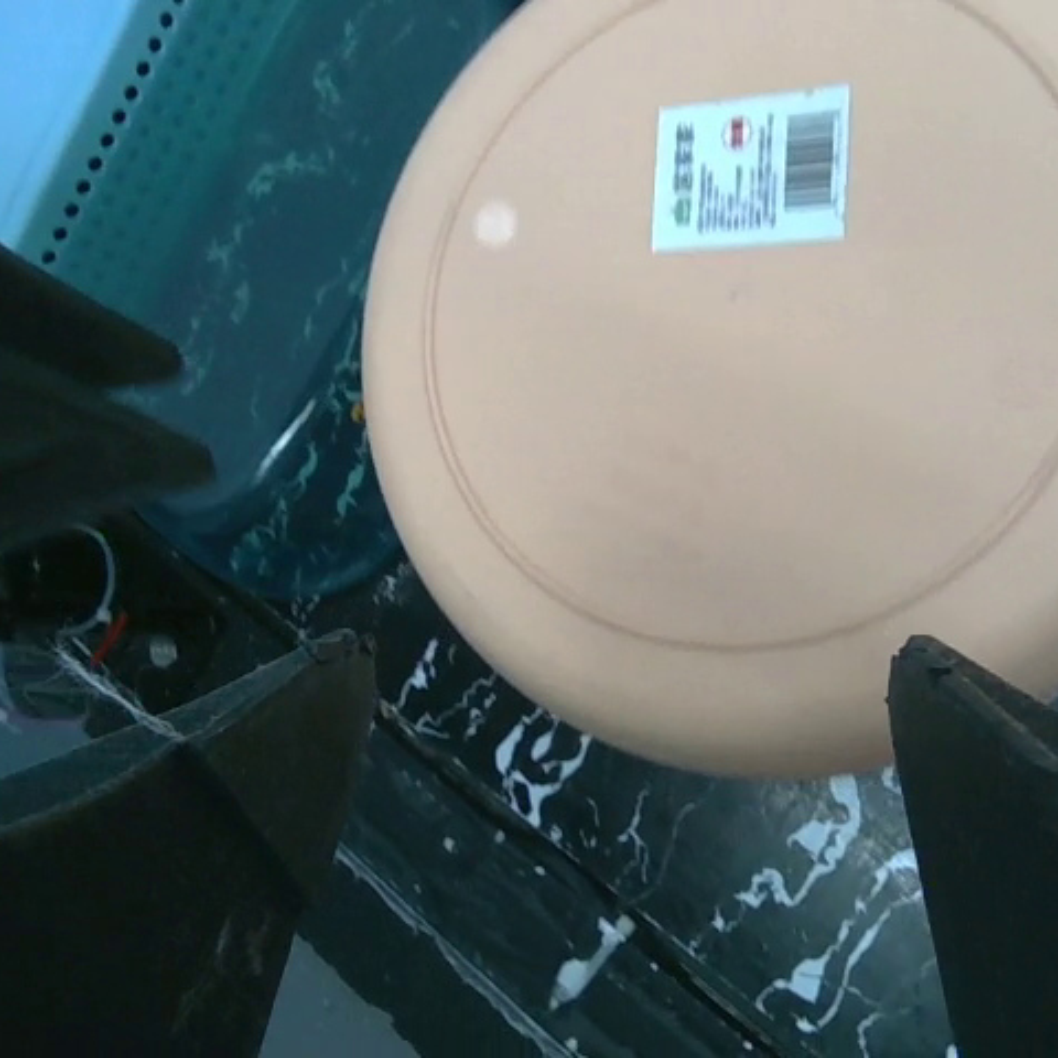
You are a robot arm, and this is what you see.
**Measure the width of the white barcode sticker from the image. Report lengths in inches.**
1.6

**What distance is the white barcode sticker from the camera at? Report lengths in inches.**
8.0

